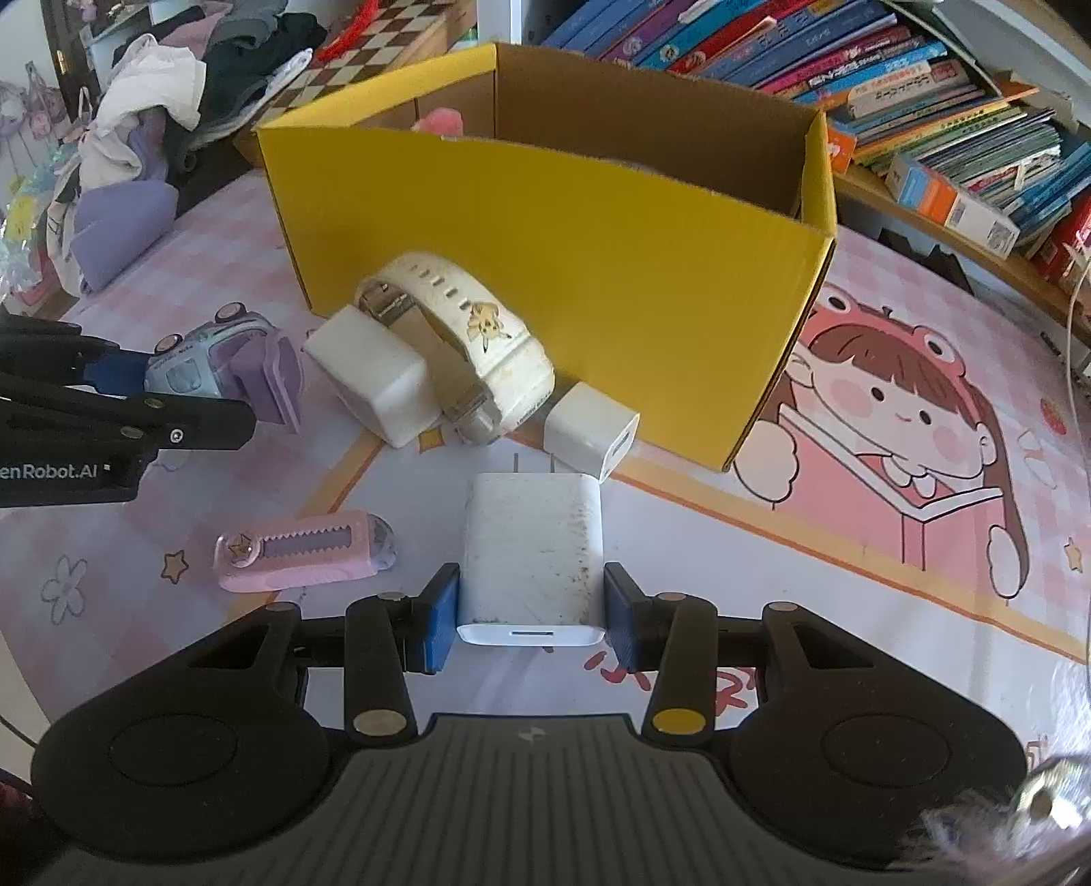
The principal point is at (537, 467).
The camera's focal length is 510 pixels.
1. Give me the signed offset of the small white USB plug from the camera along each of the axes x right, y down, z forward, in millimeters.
(24, -9, 191)
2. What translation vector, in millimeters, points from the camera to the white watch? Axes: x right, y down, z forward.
(-18, -39, 165)
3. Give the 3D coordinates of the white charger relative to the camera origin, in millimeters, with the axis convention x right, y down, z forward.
(2, 27, 132)
